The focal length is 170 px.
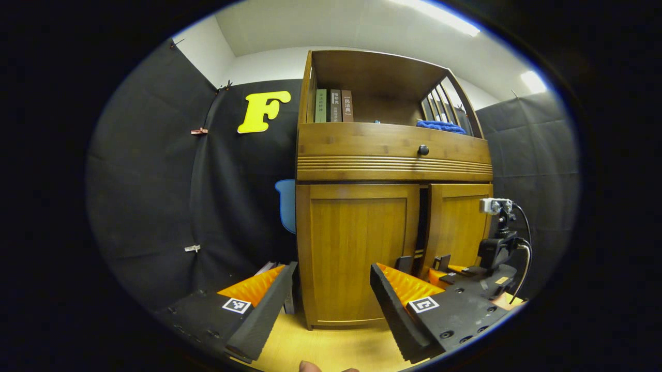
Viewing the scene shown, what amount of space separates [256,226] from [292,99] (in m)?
0.821

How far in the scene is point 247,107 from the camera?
78.0cm

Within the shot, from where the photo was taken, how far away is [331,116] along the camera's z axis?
0.577 meters

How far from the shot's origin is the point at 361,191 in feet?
1.146

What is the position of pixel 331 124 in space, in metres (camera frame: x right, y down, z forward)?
(0.004, -0.173, 0.361)

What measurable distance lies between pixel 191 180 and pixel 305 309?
34.06 inches

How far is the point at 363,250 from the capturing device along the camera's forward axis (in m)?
0.353

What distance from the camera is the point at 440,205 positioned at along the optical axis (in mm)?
332

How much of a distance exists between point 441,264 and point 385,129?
15.45 inches

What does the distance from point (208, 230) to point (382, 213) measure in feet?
2.936

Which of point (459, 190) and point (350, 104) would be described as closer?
point (459, 190)

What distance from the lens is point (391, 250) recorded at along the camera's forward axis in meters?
0.350

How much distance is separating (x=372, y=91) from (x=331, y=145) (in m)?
0.622

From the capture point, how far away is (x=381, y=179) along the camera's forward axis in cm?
34.7

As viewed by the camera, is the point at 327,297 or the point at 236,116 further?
the point at 236,116

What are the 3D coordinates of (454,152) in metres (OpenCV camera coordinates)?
(0.324, -0.109, 0.331)

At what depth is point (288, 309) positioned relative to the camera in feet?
1.622

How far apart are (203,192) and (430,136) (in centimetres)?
103.1

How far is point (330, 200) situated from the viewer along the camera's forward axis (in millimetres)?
354

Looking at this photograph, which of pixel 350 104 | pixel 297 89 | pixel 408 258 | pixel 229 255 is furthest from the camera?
pixel 297 89

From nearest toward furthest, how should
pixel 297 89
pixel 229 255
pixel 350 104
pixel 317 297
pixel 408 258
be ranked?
1. pixel 408 258
2. pixel 317 297
3. pixel 350 104
4. pixel 229 255
5. pixel 297 89

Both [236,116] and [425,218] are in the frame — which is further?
[236,116]

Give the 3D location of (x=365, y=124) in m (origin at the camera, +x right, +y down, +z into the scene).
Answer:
(0.084, -0.174, 0.356)
